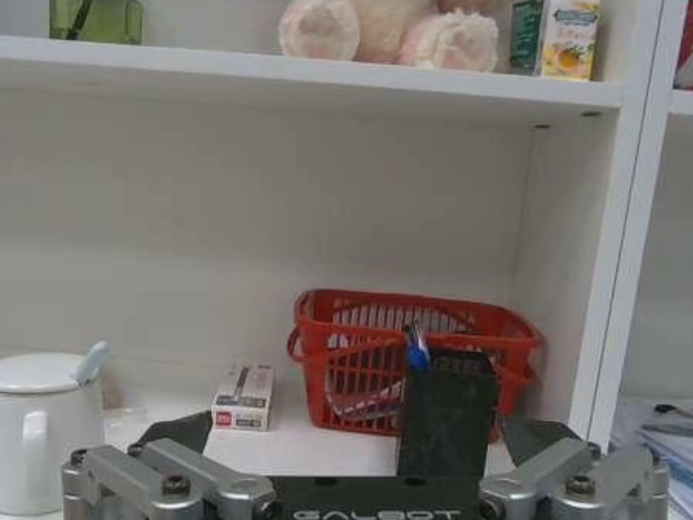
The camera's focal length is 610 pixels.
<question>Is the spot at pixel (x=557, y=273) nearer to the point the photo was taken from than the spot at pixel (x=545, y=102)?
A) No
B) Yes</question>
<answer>A)</answer>
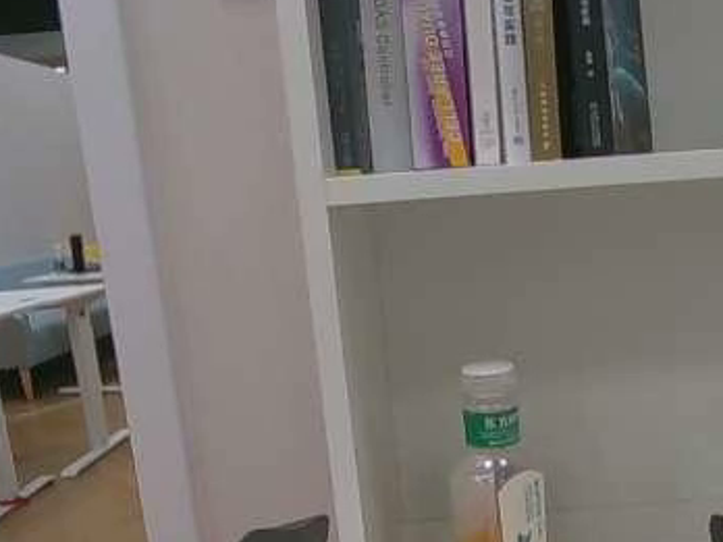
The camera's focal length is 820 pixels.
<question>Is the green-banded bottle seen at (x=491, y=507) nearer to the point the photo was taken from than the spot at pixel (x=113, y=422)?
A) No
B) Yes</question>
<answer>B)</answer>
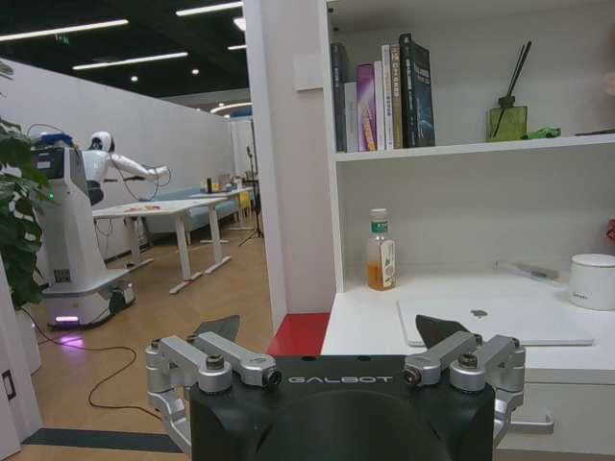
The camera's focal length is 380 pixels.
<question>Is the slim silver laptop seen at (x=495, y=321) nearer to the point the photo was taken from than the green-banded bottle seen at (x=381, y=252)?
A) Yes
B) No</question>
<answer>A)</answer>
